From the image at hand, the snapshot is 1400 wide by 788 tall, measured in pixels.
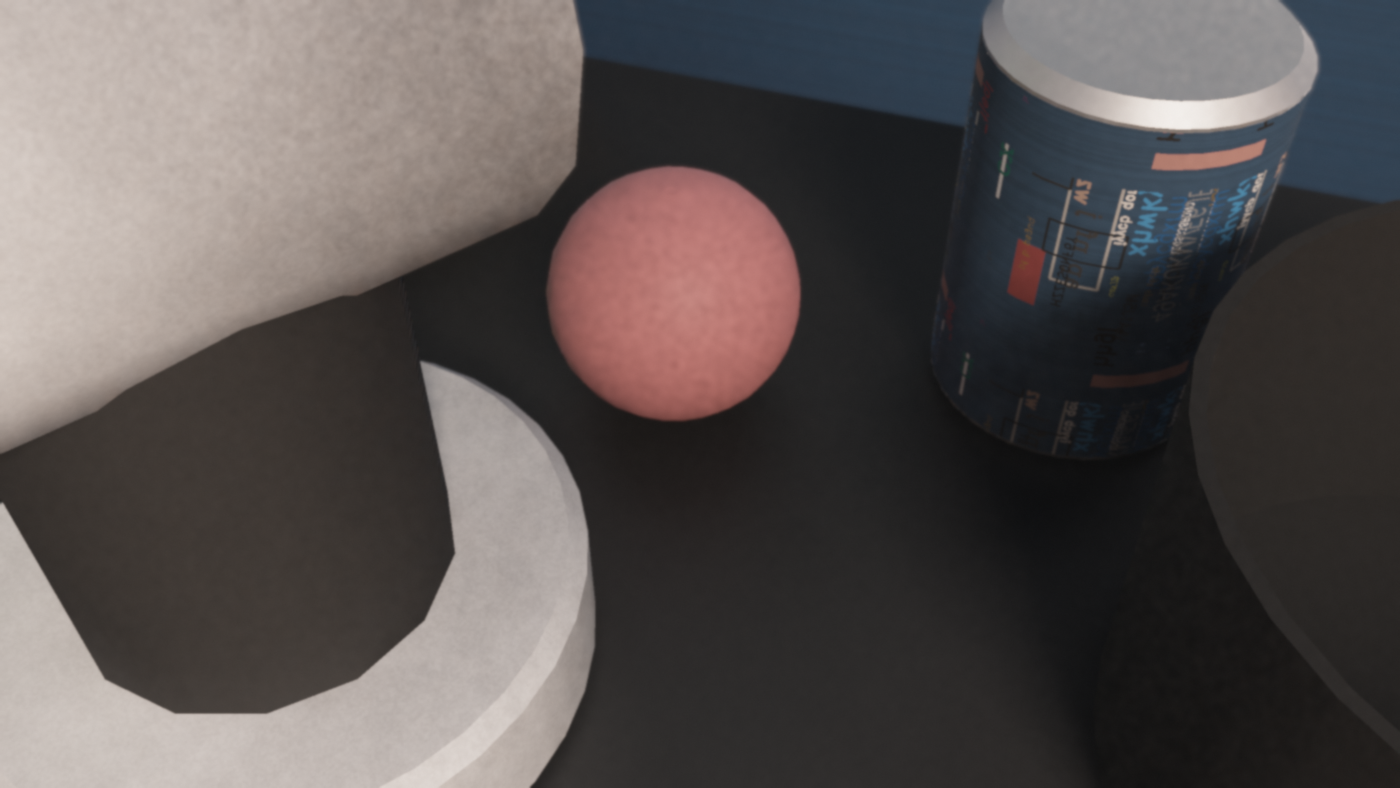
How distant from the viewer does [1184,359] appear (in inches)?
12.92

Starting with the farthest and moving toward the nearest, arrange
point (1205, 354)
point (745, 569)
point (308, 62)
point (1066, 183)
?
point (745, 569)
point (1066, 183)
point (1205, 354)
point (308, 62)

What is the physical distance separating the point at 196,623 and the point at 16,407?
2.95 inches

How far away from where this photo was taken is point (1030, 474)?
1.146 ft

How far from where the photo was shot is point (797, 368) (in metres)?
0.379

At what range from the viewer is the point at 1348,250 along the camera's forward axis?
0.907 ft

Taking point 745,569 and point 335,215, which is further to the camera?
point 745,569

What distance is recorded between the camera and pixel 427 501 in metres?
0.266

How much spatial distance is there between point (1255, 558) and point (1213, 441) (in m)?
0.047

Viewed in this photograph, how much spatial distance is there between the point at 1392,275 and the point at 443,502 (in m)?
0.209

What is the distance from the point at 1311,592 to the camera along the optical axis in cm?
31.7

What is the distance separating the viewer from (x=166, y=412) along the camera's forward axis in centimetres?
20.3

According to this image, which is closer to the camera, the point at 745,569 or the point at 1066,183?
the point at 1066,183

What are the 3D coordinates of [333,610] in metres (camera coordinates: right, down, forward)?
(-0.069, 0.041, 0.249)

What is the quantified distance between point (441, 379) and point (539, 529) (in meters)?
0.055

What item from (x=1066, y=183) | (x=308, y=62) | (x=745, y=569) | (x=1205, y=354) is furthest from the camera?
(x=745, y=569)

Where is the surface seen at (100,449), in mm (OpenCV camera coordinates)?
(-93, 9, 206)

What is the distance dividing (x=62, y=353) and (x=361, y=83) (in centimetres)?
5.2

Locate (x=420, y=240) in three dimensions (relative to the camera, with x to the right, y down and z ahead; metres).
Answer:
(-0.043, -0.024, 0.205)

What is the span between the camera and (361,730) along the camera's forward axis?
0.257 meters

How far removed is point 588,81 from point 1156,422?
247 mm

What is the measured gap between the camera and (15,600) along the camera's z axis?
0.916 ft
